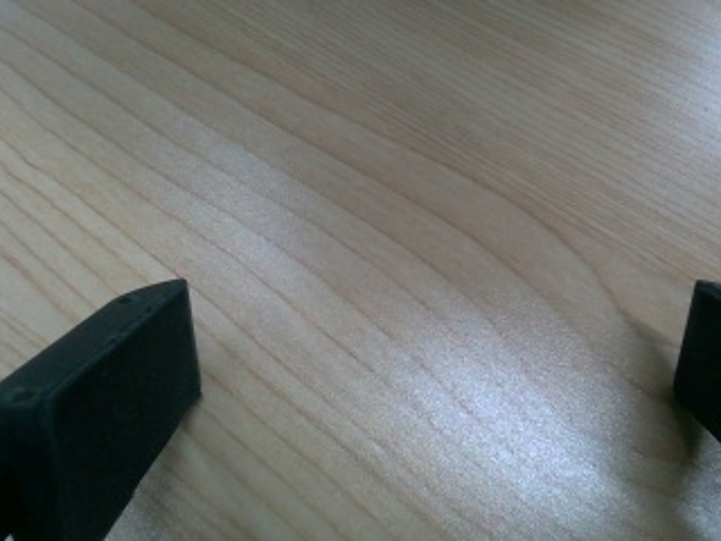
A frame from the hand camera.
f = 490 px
> Point (57,154) closer than point (541,402)?
1. Yes
2. No
2.
> Is point (634,57) farther from the camera than point (535,375), or is it the other way around?
1. point (535,375)
2. point (634,57)
2.
> 3.8 inches: is point (138,194) farther than that from the camera?
1. Yes
2. No
1.
> how far point (541,402) from point (634,57)
1. 0.5 inches
2. 4.1 inches
3. 2.0 inches
4. 1.0 inches
2.
